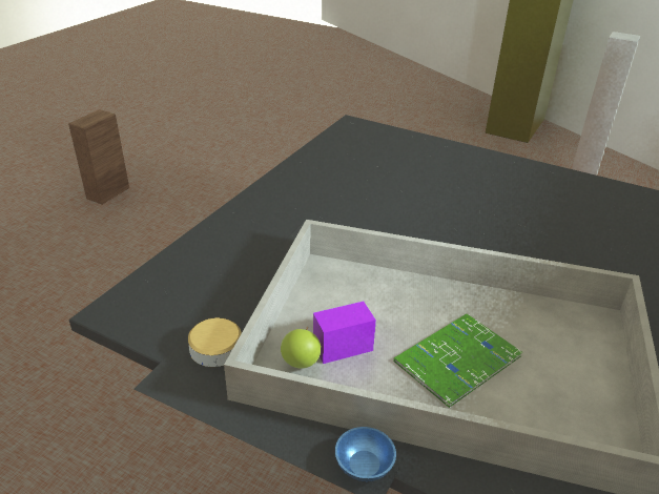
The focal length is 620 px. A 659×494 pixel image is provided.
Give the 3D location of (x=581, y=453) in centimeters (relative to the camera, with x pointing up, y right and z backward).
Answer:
(-26.3, 32.0, -78.9)

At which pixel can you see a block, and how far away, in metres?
(345, 331), 0.961 metres

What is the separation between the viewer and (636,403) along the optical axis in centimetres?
92.8

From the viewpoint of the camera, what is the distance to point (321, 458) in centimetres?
84.4

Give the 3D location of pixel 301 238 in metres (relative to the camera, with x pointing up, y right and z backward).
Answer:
(0.016, -0.053, -1.145)

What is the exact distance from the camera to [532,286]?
113.1cm

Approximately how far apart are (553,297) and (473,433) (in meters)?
0.41

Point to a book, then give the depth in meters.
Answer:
[457, 358], 0.989 meters

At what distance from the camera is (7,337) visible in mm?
2338

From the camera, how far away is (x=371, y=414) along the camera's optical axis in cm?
85.6

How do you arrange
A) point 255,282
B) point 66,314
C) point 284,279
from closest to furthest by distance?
point 284,279
point 255,282
point 66,314

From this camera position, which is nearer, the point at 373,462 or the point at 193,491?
the point at 373,462

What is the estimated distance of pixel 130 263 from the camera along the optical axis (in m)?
2.74

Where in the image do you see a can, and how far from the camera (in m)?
(212, 342), 0.974 m

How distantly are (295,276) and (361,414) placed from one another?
1.157 ft

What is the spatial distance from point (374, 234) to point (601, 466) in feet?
1.78

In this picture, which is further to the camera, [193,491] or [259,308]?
[193,491]

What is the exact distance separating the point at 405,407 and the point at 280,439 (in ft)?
0.60

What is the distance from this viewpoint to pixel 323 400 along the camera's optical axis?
867 mm

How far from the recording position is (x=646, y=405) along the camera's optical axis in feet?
2.89

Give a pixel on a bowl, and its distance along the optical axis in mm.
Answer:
(365, 453), 848 mm
